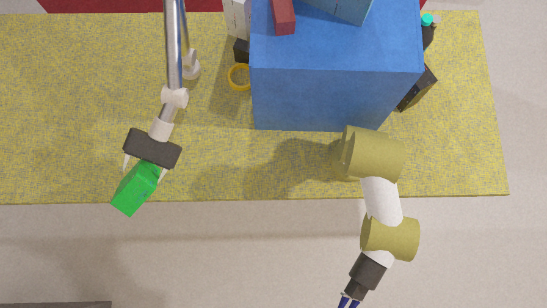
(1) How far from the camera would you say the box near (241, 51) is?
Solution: 1.31 m
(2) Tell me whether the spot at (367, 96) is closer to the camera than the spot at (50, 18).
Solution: yes
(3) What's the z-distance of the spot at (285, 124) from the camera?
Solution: 1.28 m
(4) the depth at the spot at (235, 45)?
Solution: 1.31 m
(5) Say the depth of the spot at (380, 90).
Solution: 1.01 m
